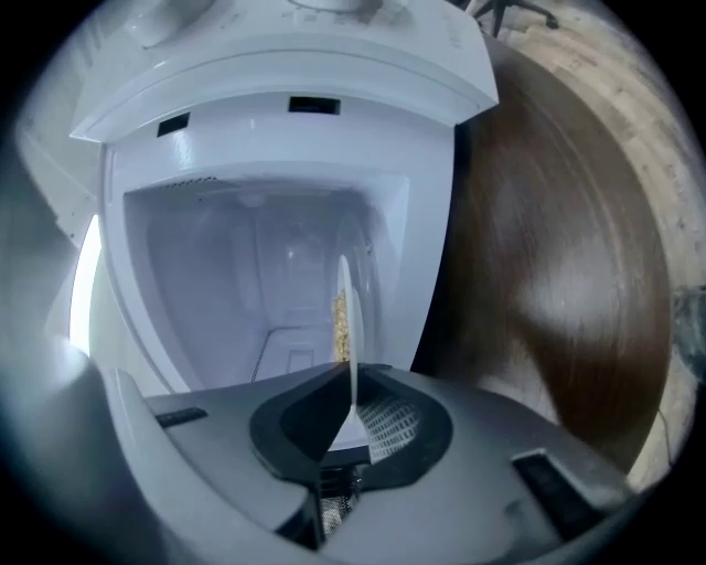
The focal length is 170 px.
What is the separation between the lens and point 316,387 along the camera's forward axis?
2.71 inches

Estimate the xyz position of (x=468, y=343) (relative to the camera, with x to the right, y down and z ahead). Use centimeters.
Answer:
(7.6, 4.3, 9.4)

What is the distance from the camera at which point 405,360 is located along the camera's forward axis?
130mm

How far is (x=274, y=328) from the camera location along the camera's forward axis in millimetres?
376

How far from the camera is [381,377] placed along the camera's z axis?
0.266ft

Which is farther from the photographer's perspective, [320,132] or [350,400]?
[350,400]

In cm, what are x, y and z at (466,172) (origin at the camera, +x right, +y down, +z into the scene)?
(7.5, -7.1, 8.8)

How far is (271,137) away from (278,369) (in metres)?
0.354

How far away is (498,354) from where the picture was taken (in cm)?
7.2

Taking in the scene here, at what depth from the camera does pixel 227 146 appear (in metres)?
0.057

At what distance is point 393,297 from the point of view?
0.107 metres

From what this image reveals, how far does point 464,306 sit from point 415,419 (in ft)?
0.250

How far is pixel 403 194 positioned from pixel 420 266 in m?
0.045

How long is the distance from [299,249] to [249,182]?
24.9 centimetres

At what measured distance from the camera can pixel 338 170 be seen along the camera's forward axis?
0.080 meters

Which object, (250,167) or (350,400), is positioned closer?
(250,167)

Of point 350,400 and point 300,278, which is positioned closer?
point 350,400
